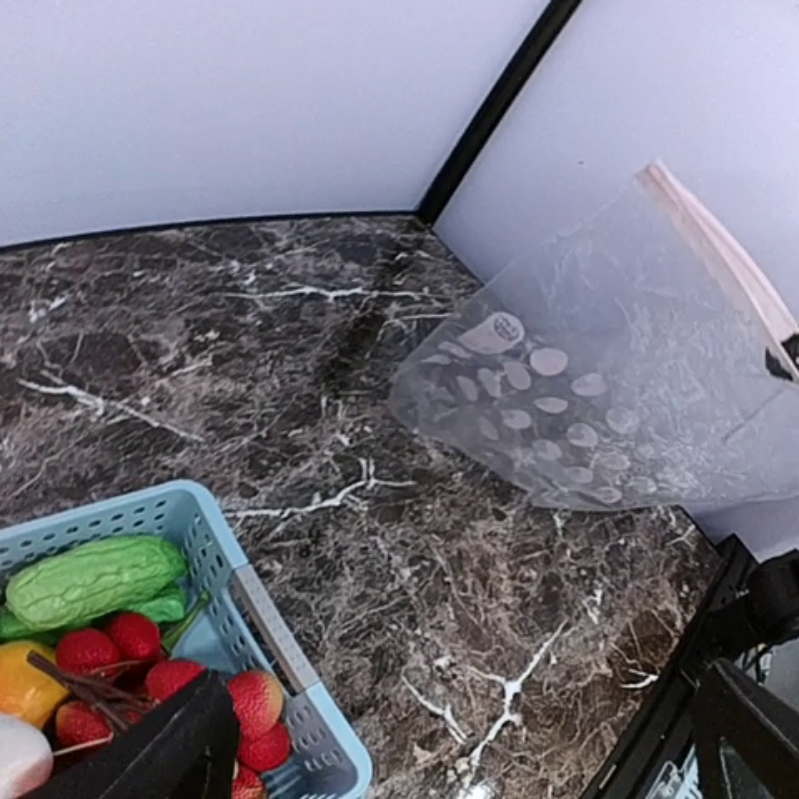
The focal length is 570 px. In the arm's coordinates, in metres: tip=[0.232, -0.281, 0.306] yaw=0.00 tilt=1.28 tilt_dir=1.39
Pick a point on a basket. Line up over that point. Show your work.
Basket: at (328, 766)
Where the gripper would land: (212, 796)
Gap right in the picture ≈ 0.056 m
Gap up in the picture ≈ 0.027 m
Picture right, in the arm's axes = (cos(yaw), sin(yaw)) = (cos(0.00), sin(0.00)) = (1.000, 0.000)
Picture up, in the arm's axes = (-sin(yaw), cos(yaw)) = (0.000, 1.000)
Move = gap right * picture right + gap up * picture up = 0.056 * (1.000, 0.000) + 0.027 * (0.000, 1.000) = (0.056, 0.027) m
Goal = tip + move = (0.232, -0.281) + (0.056, 0.027) = (0.288, -0.254) m
Length of the move = sqrt(0.056^2 + 0.027^2) = 0.062 m
Lined up before the move (within 0.02 m)? 0.062 >= 0.02, so no
